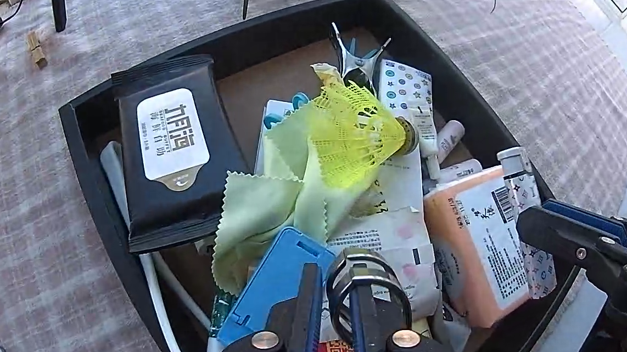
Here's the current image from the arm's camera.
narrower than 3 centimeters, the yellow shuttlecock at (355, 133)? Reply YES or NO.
NO
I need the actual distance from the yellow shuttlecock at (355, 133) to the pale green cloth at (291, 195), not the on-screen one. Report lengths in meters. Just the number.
0.058
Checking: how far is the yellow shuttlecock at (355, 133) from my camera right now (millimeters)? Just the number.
208
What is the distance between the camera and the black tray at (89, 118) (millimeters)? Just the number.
201
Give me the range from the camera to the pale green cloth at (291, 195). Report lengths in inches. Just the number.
7.2
